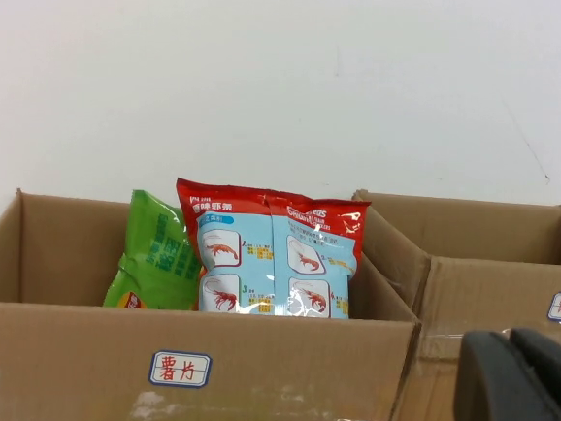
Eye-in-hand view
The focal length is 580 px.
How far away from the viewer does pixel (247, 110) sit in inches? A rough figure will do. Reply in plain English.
About 23 inches from the camera.
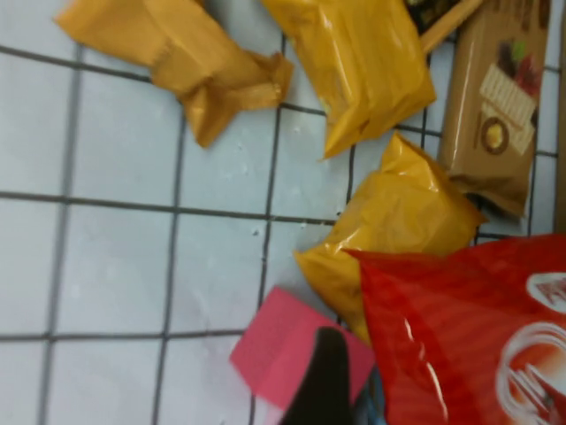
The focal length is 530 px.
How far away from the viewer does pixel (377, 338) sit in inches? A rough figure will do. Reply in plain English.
About 8 inches from the camera.
